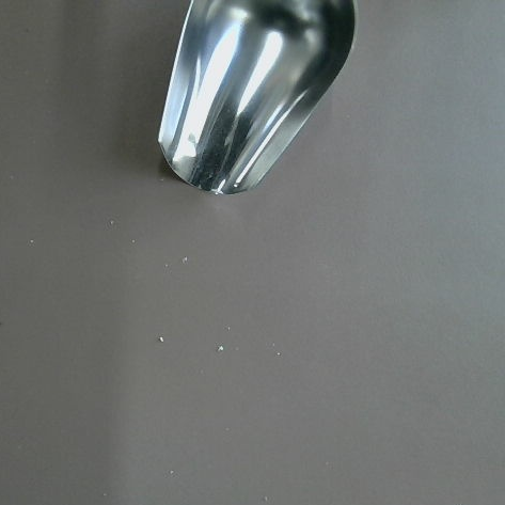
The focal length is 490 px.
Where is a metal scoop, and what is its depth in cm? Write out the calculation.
Position in the image: (257, 61)
Edge pixels: (173, 70), (315, 104)
Apparent size = √((315 - 173)² + (104 - 70)²) = 146 px
Actual size ≈ 8.7 cm
Depth = focal length · actual size / apparent size = 490 · 8.7 / 146 = 29.2 cm
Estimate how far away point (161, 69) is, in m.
0.324
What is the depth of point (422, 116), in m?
0.325
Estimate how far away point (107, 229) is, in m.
0.324
